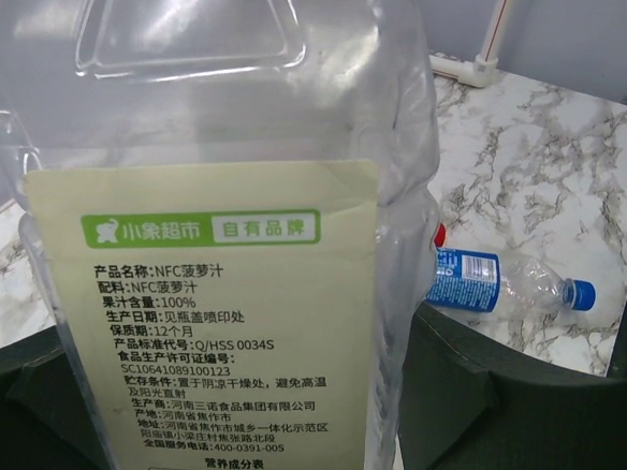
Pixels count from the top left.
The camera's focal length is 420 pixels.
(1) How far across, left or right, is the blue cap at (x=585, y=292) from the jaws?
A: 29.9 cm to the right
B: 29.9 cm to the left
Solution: A
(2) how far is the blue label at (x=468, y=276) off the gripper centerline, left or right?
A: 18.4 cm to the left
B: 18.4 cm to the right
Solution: B
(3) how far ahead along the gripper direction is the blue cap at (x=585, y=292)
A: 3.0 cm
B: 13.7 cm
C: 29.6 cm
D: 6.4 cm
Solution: B
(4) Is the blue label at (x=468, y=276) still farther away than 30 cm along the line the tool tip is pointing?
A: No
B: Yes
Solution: A
